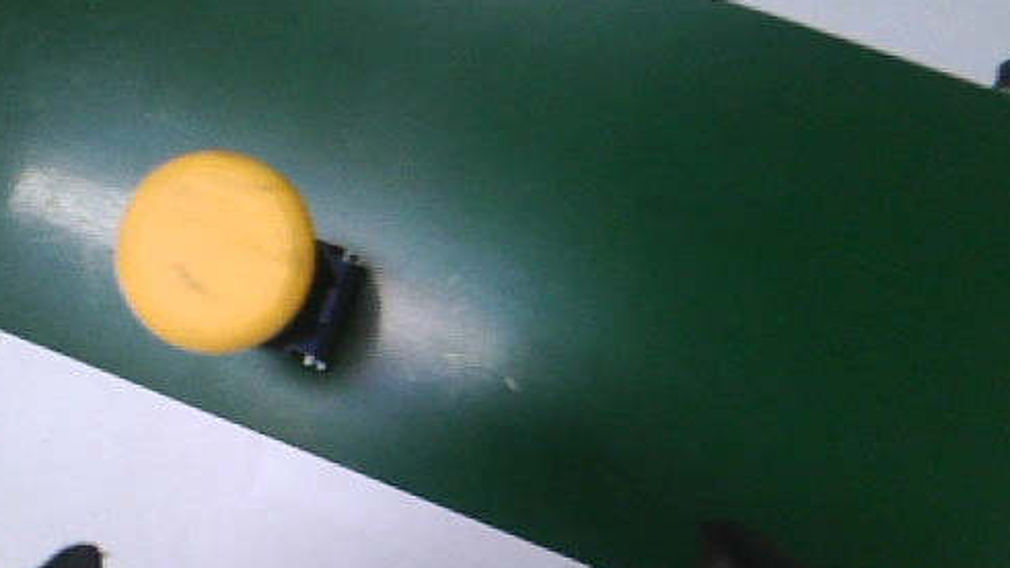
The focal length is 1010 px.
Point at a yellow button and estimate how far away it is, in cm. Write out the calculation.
Pixel: (219, 241)
Opposite edges: (118, 252), (315, 252)
Span in pixels = 315 - 118 = 197 px
Real span: about 3.7 cm
Distance = focal length * real span / span in pixels = 1010 * 3.7 / 197 = 19.0 cm
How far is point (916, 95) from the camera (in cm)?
25.3
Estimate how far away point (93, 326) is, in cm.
26.5
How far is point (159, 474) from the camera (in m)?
0.33
